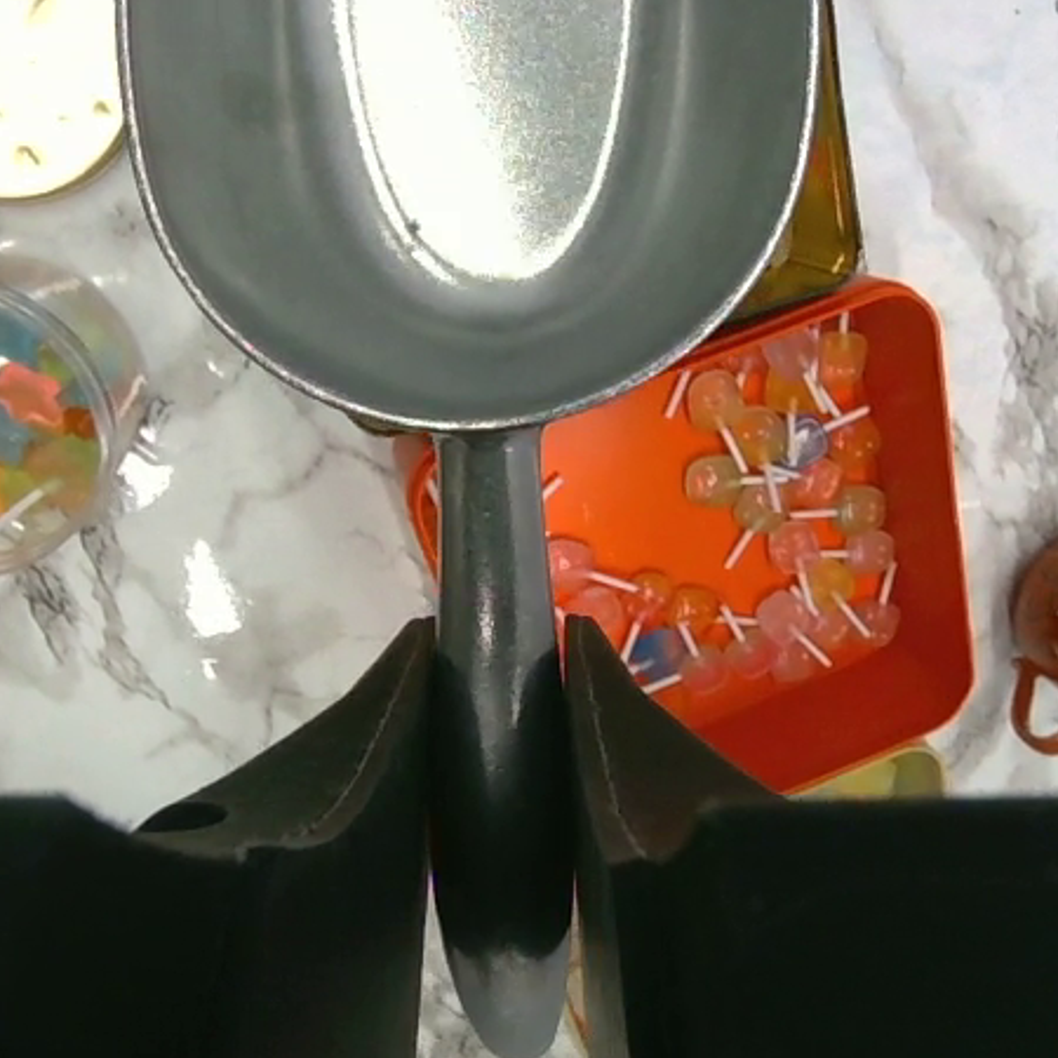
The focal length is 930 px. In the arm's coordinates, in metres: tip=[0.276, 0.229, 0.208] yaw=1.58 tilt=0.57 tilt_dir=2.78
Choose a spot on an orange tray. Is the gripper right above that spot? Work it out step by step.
Orange tray: pixel (901, 657)
Where the gripper would land: (504, 639)
Offset right in the picture ≈ 0.208 m
Offset up in the picture ≈ -0.126 m
Picture right, in the arm's axes = (cos(yaw), sin(yaw)) = (cos(1.58), sin(1.58)) = (-0.009, 1.000)
Picture up, in the arm's axes = (-sin(yaw), cos(yaw)) = (-1.000, -0.009)
Move = offset right * picture right + offset up * picture up = 0.208 * (-0.009, 1.000) + (-0.126) * (-1.000, -0.009) = (0.124, 0.209) m
New position = tip + move = (0.276, 0.229) + (0.124, 0.209) = (0.400, 0.438) m
Distance to move = sqrt(0.124^2 + 0.209^2) = 0.243 m
Lined up (within 0.02 m)? 0.243 >= 0.02, so no
